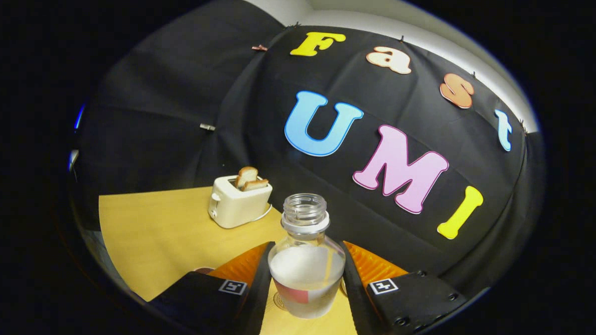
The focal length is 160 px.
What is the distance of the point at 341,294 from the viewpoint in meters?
0.347

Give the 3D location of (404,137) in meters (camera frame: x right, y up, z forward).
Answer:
(0.410, 0.144, 0.526)

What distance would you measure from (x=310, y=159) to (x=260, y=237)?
42.0cm

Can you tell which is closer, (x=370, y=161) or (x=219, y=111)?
(x=370, y=161)

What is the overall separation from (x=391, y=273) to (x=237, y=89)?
3.910 feet

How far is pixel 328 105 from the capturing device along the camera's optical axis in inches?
26.42

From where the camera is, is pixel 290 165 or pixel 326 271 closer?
pixel 326 271

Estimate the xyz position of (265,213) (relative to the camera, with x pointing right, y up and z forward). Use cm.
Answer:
(-14.1, -22.6, 66.7)

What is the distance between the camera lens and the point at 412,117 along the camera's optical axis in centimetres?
50.7

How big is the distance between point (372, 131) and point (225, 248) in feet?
2.322

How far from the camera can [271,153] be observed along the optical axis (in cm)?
80.8

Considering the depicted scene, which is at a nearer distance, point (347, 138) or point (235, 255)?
point (235, 255)

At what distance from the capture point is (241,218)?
1.715ft

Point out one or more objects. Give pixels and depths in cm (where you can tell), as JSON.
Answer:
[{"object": "pale wooden table", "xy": [151, 235]}, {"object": "faint round ring", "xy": [279, 302]}, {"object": "cream toaster", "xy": [238, 203], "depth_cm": 47.4}, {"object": "clear bottle", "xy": [307, 263]}]

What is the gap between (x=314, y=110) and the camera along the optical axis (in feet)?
2.300

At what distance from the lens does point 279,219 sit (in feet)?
2.293

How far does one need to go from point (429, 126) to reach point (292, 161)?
628mm

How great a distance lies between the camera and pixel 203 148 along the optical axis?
1.000 m
